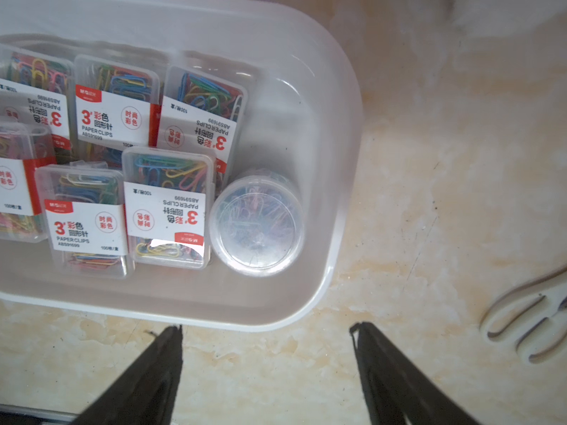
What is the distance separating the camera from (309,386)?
262 millimetres

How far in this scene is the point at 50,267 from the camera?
0.155 m

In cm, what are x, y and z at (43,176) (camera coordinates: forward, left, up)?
(13.4, 14.6, 2.1)

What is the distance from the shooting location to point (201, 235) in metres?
0.147

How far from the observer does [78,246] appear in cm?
14.4

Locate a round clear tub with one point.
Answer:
(257, 224)

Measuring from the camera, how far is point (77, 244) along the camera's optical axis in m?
0.143

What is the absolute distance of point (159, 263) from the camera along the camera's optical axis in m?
0.155

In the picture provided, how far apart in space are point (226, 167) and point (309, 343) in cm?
18.4

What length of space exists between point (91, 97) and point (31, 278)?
0.119 meters

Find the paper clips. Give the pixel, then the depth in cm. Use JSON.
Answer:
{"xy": [168, 206], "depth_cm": 14.0}

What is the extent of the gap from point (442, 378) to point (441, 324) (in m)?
0.066

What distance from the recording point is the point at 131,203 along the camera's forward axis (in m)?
0.138

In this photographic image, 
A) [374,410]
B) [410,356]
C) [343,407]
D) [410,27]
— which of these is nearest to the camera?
[374,410]

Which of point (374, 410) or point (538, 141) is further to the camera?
point (538, 141)

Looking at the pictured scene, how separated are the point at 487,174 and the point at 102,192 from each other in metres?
0.274

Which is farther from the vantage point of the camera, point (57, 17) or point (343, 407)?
point (343, 407)

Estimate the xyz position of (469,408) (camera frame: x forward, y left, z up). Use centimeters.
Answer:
(27.5, -20.0, -19.8)

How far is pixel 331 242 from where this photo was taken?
145mm
